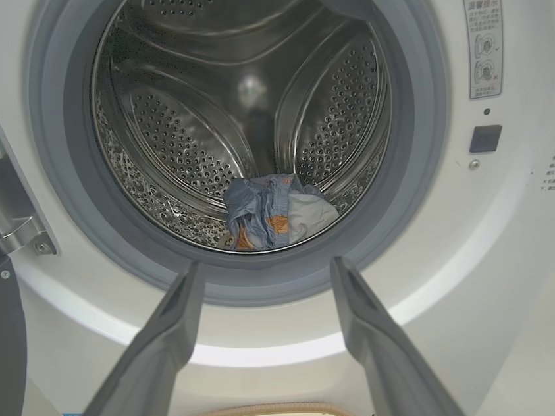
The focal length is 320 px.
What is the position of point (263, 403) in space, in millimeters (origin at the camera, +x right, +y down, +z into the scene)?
(-19, 264, 420)

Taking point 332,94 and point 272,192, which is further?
point 332,94

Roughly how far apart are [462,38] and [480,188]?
121mm

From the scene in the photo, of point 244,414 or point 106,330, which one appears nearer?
point 106,330

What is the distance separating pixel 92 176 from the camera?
30.0 centimetres

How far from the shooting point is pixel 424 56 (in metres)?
0.242

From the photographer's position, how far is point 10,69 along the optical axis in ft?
0.762

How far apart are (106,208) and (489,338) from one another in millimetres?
452

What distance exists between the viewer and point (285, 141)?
2.114 ft

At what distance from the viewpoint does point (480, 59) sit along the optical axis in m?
0.239

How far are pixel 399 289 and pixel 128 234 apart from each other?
28.9cm

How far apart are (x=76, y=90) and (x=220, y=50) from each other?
361 mm

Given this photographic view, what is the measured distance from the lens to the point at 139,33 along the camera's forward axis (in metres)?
0.560

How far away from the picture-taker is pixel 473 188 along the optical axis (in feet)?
0.925

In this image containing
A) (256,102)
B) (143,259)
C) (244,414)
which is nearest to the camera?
(143,259)

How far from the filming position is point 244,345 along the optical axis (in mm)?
384

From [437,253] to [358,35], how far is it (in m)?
0.416

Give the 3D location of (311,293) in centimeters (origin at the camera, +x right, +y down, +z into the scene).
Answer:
(3.7, 9.3, 35.2)

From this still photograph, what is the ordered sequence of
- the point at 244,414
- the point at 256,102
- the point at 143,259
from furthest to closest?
the point at 256,102, the point at 244,414, the point at 143,259

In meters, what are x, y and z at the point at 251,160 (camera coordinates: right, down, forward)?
(-0.053, -0.095, 0.664)

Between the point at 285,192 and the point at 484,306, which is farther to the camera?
the point at 285,192

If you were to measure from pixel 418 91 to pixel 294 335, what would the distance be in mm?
279

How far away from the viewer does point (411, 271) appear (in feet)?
1.084
